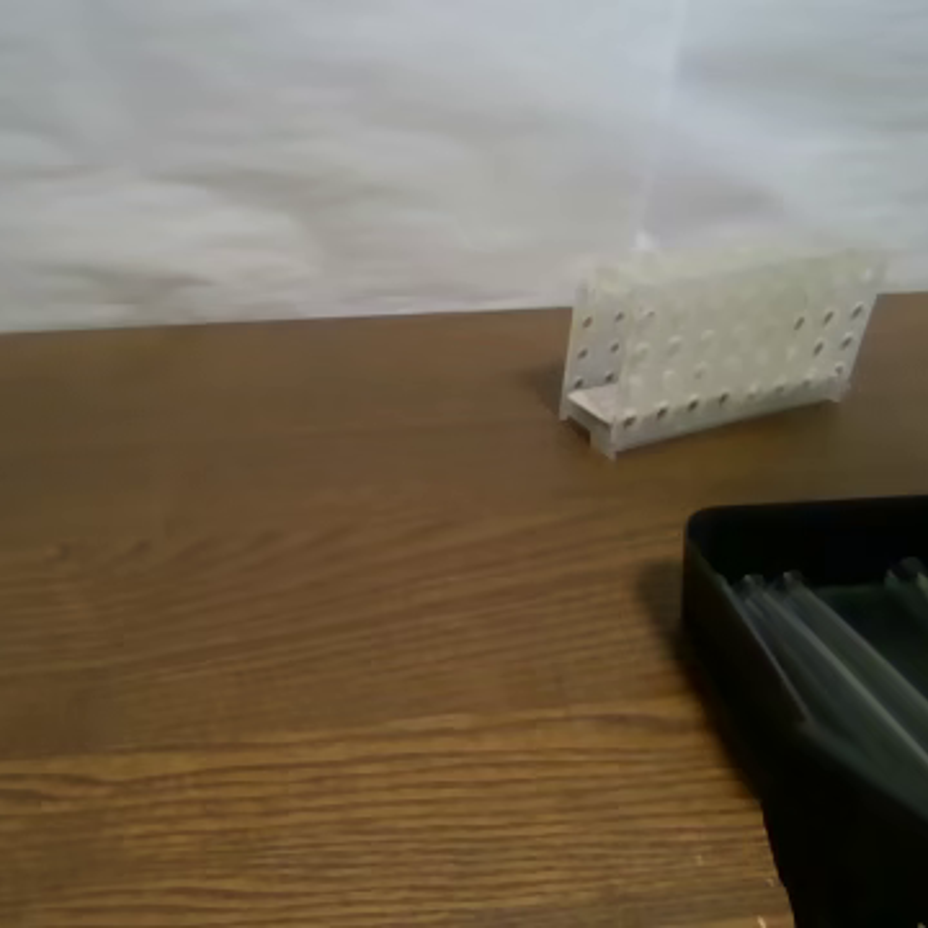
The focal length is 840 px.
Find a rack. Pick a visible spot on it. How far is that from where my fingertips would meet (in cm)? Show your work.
Where the fingertips would meet: pixel (357, 774), depth ≈ 9.7 cm
Rack: pixel (730, 346), depth ≈ 44.7 cm
Forward = object depth − fingertip depth = 44.7 − 9.7 = 35.0 cm
Right of the fingertips ≈ 20.1 cm
Down from the fingertips ≈ -10.0 cm
Distance = √(forward² + right² + down²) = √(35.0² + 20.1² + (-10.0)²) = 41.6 cm
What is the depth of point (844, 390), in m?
0.485
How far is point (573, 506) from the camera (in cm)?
42.2
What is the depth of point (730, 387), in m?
0.462
